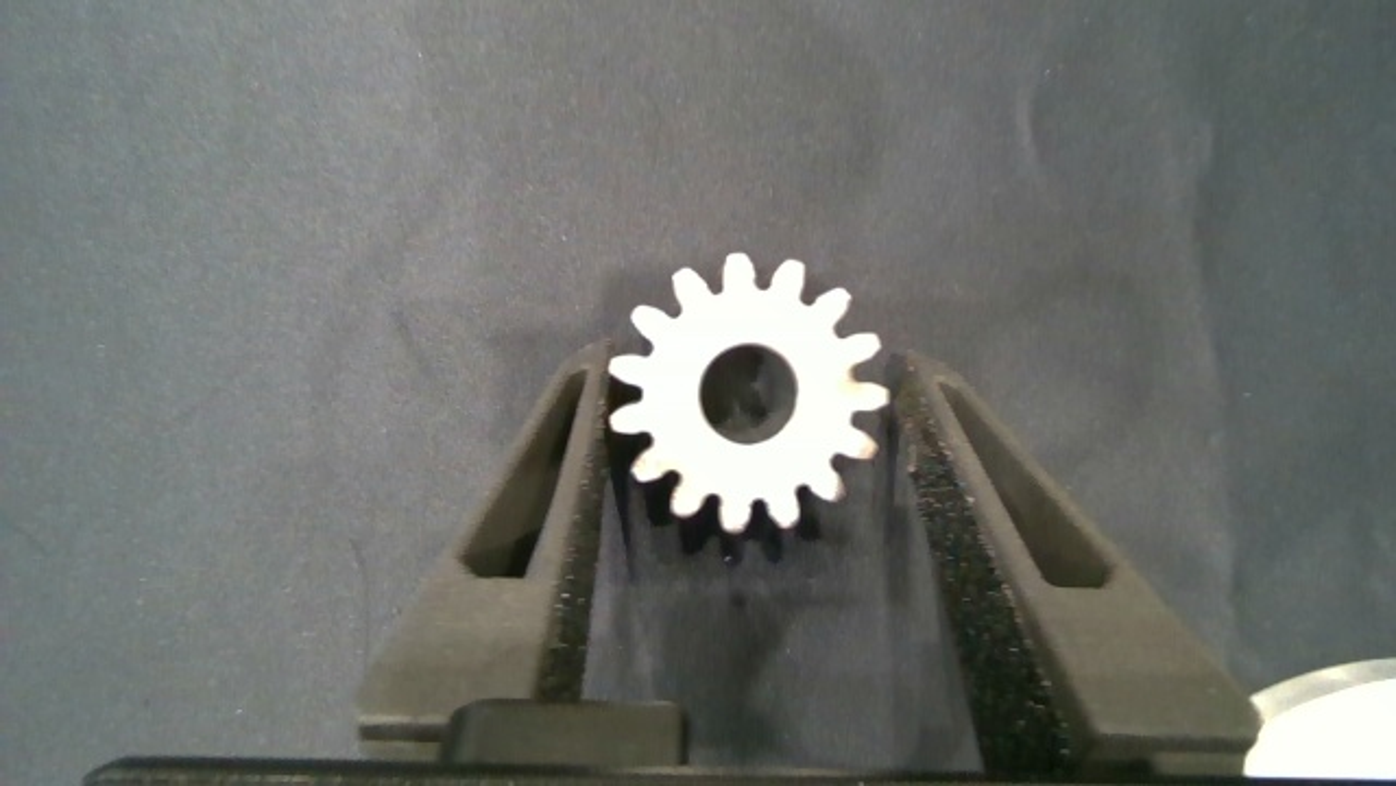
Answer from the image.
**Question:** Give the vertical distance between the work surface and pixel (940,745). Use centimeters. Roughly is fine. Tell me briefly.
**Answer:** It's 0 centimeters up.

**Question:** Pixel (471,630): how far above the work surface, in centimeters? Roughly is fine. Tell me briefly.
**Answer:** Its height is 6 centimeters.

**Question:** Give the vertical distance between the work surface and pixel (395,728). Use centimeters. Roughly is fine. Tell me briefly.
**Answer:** Its height is 7 centimeters.

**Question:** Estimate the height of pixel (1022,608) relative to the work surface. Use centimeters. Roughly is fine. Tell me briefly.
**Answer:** It's 6 centimeters up.

